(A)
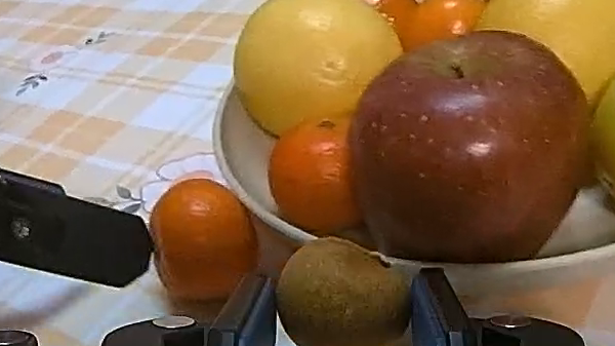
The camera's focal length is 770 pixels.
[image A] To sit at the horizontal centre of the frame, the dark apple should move left.
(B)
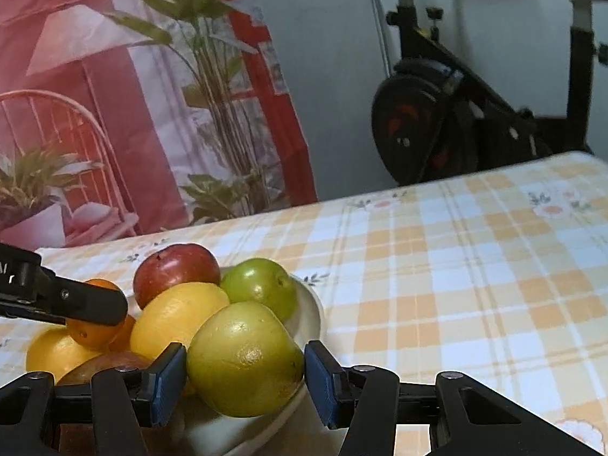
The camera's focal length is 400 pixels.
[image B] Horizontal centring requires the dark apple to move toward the right.
